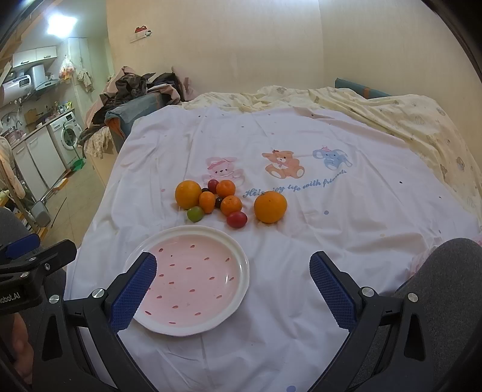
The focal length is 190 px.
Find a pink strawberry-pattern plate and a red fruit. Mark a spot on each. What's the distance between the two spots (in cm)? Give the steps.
Pink strawberry-pattern plate: pixel (241, 271), depth: about 25.6 cm
Red fruit: pixel (236, 219), depth: about 34.5 cm
Offset across the image: about 6.8 cm
Depth offset = 34.5 - 25.6 = 8.9 cm
Straight-line distance = sqrt(offset across the image^2 + depth offset^2) = sqrt(6.8^2 + 8.9^2) = 11.2 cm
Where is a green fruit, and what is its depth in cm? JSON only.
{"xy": [195, 213], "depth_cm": 35.9}
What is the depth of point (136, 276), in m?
0.083
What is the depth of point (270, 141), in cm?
59.0
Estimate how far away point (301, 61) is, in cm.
133.9
